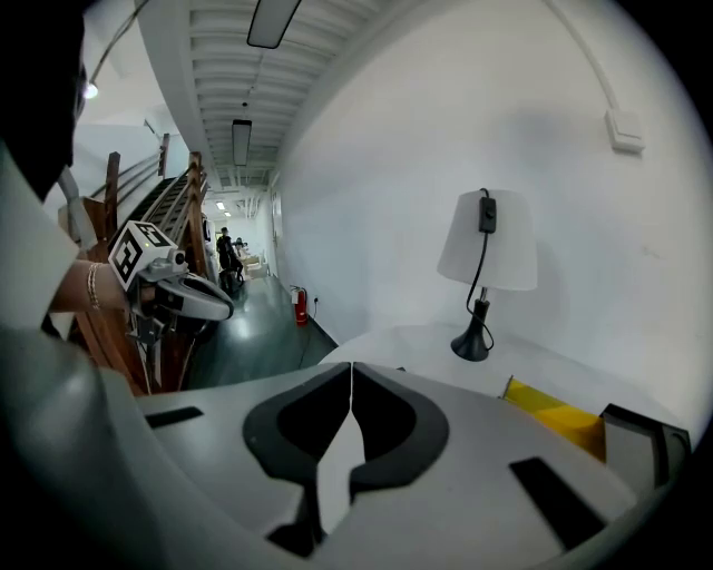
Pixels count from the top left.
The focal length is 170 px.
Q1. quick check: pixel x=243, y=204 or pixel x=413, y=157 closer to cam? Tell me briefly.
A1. From the camera's viewpoint, the closer of pixel x=243, y=204 and pixel x=413, y=157 is pixel x=413, y=157.

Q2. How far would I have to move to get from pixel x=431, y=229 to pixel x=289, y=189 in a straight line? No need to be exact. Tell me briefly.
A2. From pixel x=431, y=229 to pixel x=289, y=189 it is 2.1 m.

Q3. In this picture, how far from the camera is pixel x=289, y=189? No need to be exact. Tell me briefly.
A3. The camera sees pixel x=289, y=189 at a depth of 2.0 m.

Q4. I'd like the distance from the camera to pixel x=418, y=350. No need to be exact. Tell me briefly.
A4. The distance from the camera to pixel x=418, y=350 is 0.4 m.

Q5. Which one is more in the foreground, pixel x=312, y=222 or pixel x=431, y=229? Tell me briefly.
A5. Between pixel x=312, y=222 and pixel x=431, y=229, the one that comes first in depth is pixel x=431, y=229.

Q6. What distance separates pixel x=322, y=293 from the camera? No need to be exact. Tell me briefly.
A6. Relative to the camera, pixel x=322, y=293 sits at a depth of 1.5 m.

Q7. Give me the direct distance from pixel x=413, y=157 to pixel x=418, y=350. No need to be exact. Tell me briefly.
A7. Going straight from pixel x=413, y=157 to pixel x=418, y=350 covers 0.7 m.

